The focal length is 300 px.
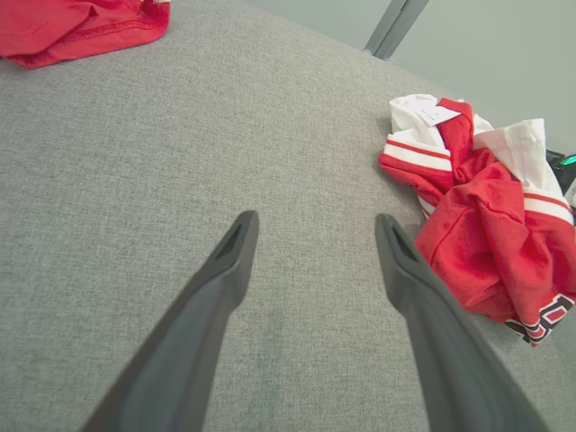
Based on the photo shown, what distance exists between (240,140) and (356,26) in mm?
584

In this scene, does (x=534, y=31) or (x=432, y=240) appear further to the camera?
(x=534, y=31)

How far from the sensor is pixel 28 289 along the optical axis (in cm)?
13.9

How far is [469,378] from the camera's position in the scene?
0.178 feet

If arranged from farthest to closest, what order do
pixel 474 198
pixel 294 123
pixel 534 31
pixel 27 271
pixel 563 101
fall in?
pixel 563 101 > pixel 534 31 > pixel 294 123 > pixel 474 198 > pixel 27 271

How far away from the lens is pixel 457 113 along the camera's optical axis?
0.794 ft

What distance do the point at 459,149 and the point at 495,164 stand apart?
0.130ft

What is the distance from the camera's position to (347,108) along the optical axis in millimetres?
279

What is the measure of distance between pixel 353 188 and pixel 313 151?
44 millimetres

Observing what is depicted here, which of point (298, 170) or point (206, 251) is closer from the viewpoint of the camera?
point (206, 251)

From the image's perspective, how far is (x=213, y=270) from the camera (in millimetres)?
79

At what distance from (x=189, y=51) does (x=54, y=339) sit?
0.22 meters

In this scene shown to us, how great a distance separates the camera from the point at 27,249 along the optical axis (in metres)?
0.14

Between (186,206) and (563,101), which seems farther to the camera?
(563,101)

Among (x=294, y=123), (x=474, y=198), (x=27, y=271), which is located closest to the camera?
(x=27, y=271)

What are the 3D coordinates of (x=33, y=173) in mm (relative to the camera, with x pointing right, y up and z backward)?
(-137, 23, -160)

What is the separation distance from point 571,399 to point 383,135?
11.16 inches

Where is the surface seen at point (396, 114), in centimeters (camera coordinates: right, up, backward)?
(9.7, 9.2, -25.3)

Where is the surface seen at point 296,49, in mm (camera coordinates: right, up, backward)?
(8, 181, -308)

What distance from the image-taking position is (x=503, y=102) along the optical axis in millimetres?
762

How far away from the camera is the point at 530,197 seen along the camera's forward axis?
18.4 centimetres

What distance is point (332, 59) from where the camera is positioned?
32.6 centimetres

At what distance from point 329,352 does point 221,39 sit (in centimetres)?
27.7
